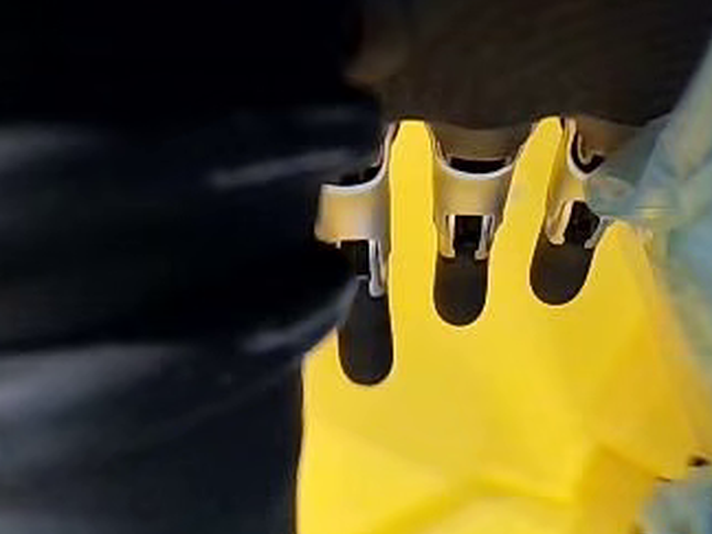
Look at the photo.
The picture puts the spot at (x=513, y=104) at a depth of 3.1 inches.
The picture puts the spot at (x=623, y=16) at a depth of 2.6 inches.
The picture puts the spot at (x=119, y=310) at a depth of 1.9 inches.
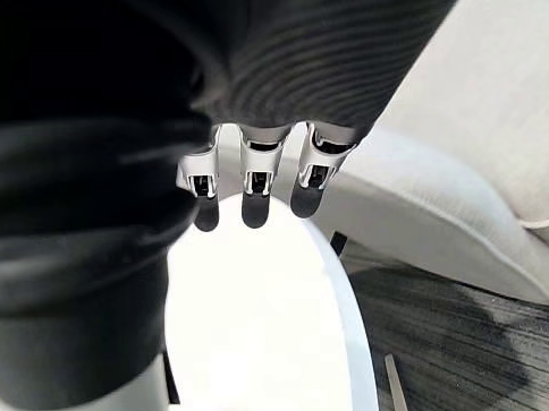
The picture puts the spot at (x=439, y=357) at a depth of 27.1 inches.
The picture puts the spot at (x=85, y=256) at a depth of 1.8 inches.
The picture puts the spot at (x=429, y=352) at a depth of 27.7 inches.
